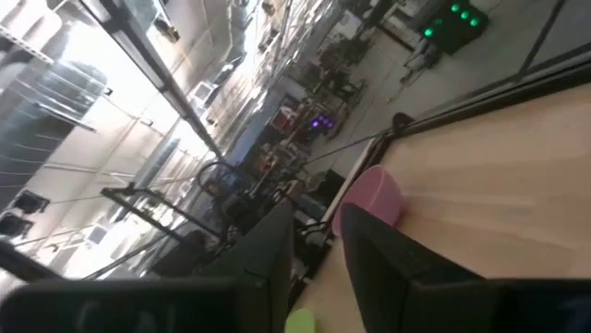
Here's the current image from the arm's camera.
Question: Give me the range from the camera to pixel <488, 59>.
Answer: 265.3 cm.

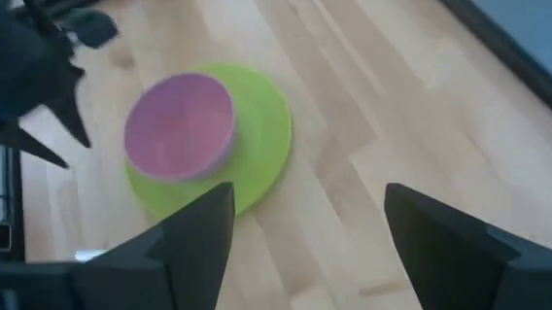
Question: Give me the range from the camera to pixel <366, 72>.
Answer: 45.4 cm.

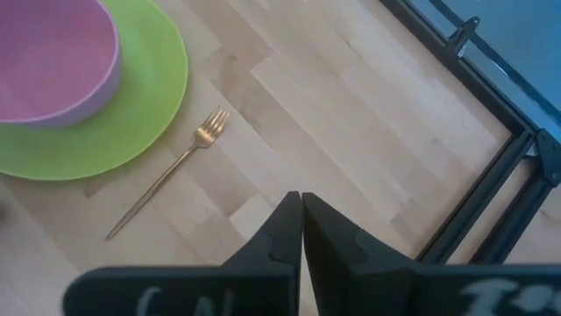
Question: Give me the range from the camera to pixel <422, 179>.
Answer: 37.6 cm.

